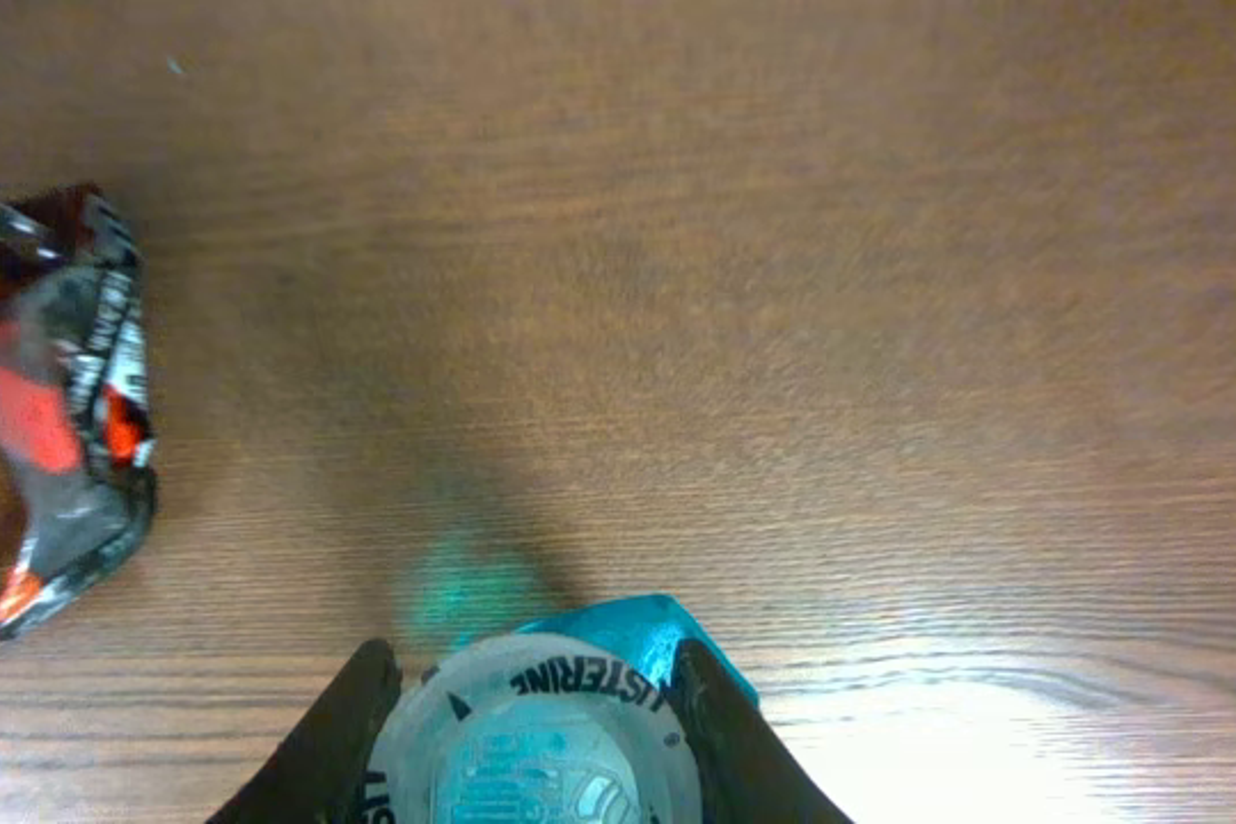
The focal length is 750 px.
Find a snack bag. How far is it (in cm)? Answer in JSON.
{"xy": [46, 321], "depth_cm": 23.4}
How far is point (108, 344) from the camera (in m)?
0.240
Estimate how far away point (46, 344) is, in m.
0.231
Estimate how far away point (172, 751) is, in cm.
25.3
